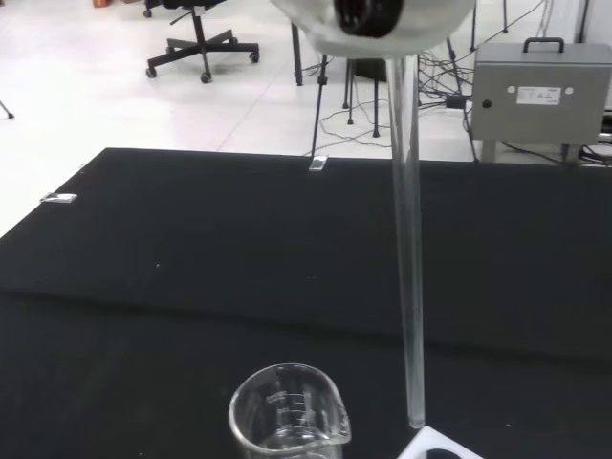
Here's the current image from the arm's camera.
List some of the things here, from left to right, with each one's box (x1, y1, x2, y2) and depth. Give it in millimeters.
- metal clip: [40, 193, 77, 204]; 793 mm
- black office chair: [146, 0, 260, 84]; 3620 mm
- glass beaker: [229, 363, 351, 459]; 406 mm
- metal clip: [309, 156, 328, 172]; 822 mm
- gray metal box: [472, 43, 612, 145]; 2072 mm

